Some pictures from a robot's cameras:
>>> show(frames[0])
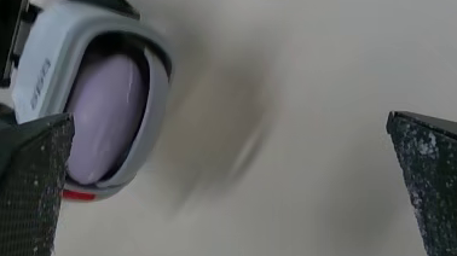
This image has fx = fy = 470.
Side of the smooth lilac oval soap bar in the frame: left.
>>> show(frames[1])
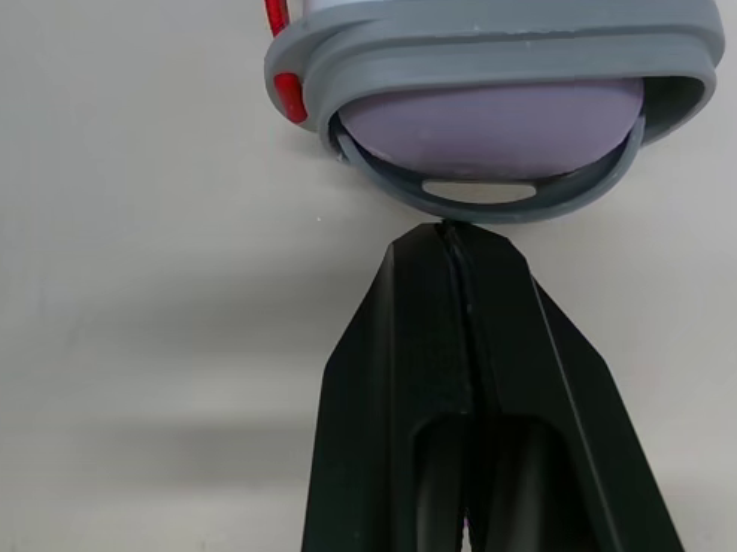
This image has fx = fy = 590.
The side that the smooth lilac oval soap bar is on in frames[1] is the right.
